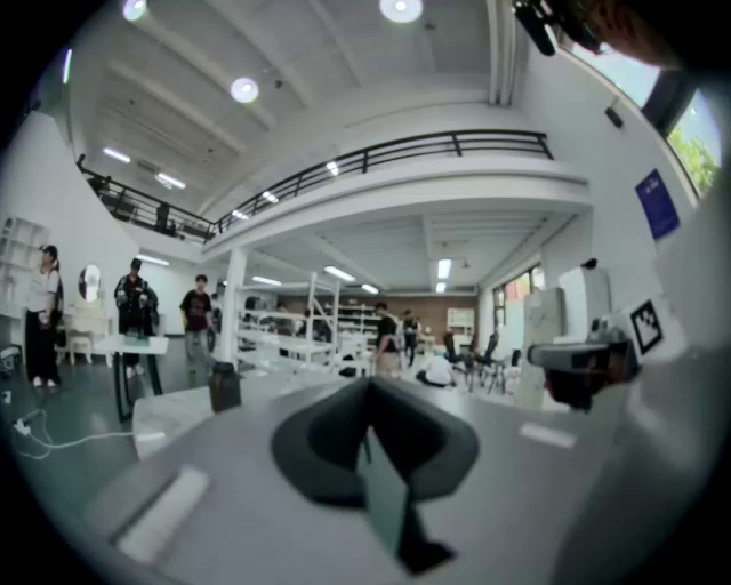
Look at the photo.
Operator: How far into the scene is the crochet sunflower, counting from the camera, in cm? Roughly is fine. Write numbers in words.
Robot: Not in the image
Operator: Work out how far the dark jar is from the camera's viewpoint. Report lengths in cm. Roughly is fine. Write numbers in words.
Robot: Fifty-four centimetres
